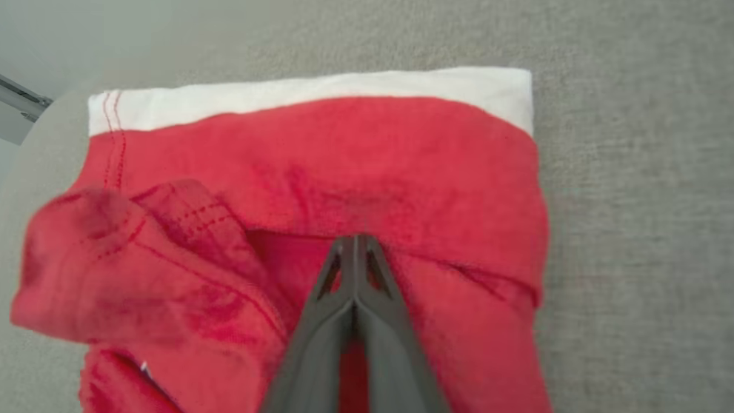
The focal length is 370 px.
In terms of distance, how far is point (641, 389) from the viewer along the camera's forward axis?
8.9 cm

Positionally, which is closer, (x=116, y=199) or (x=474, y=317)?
(x=474, y=317)

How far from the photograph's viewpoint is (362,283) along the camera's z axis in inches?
3.36

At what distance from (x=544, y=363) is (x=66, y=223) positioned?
0.145 meters

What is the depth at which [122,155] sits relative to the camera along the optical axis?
0.133 m

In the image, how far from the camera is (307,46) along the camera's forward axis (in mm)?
202

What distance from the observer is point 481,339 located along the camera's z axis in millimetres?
87

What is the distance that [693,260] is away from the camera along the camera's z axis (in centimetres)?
9.4

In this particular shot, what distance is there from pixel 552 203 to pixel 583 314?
32 mm

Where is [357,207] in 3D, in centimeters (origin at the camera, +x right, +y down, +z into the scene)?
(-0.3, 0.0, 11.0)

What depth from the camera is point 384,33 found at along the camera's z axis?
0.177 metres

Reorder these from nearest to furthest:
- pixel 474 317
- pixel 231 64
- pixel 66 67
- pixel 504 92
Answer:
pixel 474 317
pixel 504 92
pixel 231 64
pixel 66 67

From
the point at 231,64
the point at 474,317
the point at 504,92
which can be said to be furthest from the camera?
the point at 231,64

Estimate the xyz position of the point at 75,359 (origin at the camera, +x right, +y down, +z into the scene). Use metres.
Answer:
(-0.169, 0.089, 0.194)

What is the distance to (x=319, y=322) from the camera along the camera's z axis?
7.4 cm

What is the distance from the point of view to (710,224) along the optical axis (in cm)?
9.5

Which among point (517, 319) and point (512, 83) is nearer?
point (517, 319)

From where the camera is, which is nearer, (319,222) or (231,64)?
(319,222)

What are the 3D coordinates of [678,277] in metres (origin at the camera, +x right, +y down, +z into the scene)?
(0.077, 0.018, 0.094)

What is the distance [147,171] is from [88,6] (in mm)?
792

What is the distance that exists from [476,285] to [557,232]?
3.3 centimetres

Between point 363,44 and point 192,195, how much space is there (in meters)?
0.114

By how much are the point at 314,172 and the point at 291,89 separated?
34 millimetres
